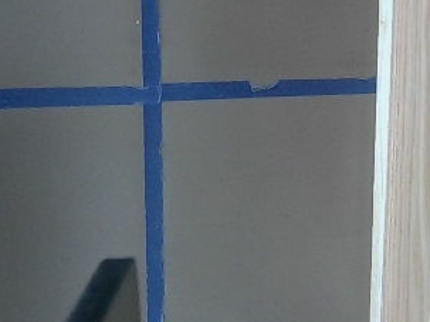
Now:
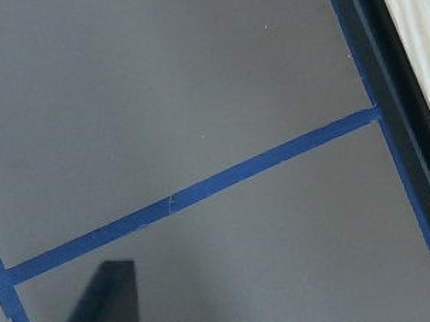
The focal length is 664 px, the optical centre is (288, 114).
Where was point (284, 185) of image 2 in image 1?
[3, 134]
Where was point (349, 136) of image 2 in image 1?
[104, 110]
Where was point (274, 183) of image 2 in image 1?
out of view
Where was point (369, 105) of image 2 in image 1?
[141, 85]
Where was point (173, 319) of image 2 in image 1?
out of view
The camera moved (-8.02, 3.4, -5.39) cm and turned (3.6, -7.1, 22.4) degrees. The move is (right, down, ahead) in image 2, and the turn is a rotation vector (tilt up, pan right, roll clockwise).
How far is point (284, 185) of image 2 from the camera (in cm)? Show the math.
Same point in image 1: (3, 134)
Lens distortion: small
With the camera's turn undone = (3, 134) rotated by (-3.6, 7.1, -22.4) degrees = (128, 261)
Parallax in x = 128 - 284 = -156 px
Pixels from centre = 128 - 288 = -160 px
Depth = (focal length * move right - pixels from centre * move ahead) / parallax = (664 * (-8.02) - (-160) * (-5.39)) / (-156) = (-5325.28 - 862.4) / (-156) = -6187.68 / (-156) = 39.7 cm
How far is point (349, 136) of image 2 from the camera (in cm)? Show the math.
Same point in image 1: (104, 110)
Lens distortion: small
With the camera's turn undone = (104, 110) rotated by (-3.6, 7.1, -22.4) degrees = (207, 204)
Parallax in x = 207 - 349 = -142 px
Pixels from centre = 207 - 288 = -81 px
Depth = (focal length * move right - pixels from centre * move ahead) / parallax = (664 * (-8.02) - (-81) * (-5.39)) / (-142) = (-5325.28 - 436.59) / (-142) = -5761.87 / (-142) = 40.6 cm
